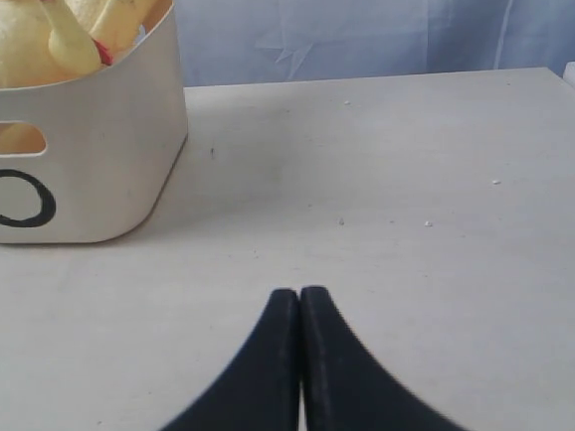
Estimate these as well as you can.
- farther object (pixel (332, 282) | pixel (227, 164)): pixel (227, 164)
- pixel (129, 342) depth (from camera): 32.9 cm
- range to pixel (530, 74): 64.3 cm
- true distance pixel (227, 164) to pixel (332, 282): 19.8 cm
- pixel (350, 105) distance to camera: 60.0 cm
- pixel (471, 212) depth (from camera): 42.3 cm
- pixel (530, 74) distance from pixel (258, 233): 46.3 cm
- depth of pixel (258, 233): 41.3 cm
